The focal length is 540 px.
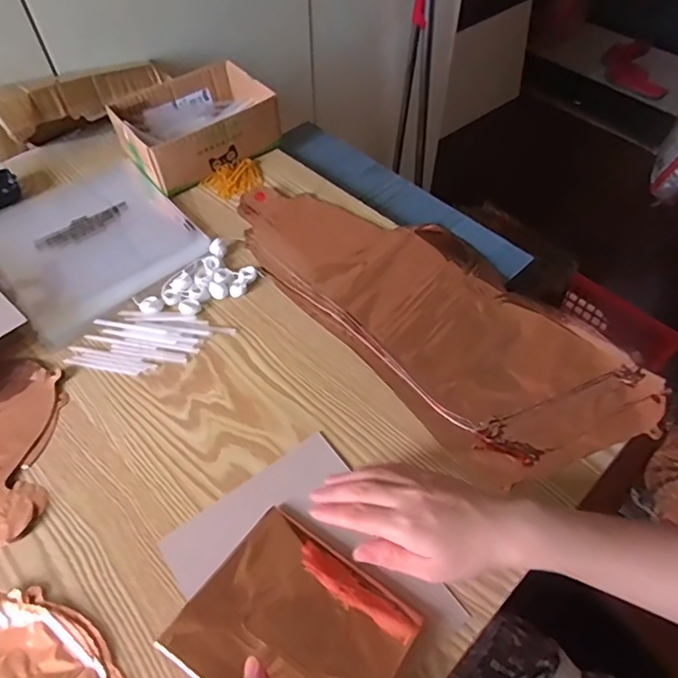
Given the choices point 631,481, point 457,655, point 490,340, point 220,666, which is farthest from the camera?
point 631,481

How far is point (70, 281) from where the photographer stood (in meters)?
0.601

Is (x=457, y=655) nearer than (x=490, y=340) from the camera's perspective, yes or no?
Yes

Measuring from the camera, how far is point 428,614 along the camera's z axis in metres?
0.405

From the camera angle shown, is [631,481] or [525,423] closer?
[525,423]

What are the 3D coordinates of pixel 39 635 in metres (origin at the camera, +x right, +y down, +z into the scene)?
(-0.221, 0.219, 0.391)

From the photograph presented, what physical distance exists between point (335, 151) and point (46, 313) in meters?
0.427

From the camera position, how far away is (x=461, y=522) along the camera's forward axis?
372 millimetres

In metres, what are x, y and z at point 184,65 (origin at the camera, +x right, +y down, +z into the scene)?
(-0.245, -0.433, 0.857)

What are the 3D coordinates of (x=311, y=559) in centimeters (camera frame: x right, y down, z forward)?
(-2.2, 17.4, 42.2)

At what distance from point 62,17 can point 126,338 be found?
477mm

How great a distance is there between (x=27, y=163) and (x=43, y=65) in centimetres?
13.4

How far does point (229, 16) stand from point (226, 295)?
56.3 cm

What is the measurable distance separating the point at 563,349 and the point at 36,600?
0.518 m

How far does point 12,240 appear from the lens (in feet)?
2.052

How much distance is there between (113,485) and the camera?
0.467m

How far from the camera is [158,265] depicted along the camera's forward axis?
2.032ft

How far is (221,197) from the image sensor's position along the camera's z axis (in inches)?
27.12

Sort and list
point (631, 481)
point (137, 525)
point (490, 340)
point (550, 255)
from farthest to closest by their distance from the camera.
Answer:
point (550, 255)
point (631, 481)
point (490, 340)
point (137, 525)

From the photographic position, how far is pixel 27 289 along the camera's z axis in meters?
0.590

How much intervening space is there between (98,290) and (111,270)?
1.25 inches

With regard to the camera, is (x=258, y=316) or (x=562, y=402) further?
(x=258, y=316)

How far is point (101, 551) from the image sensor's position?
435 millimetres
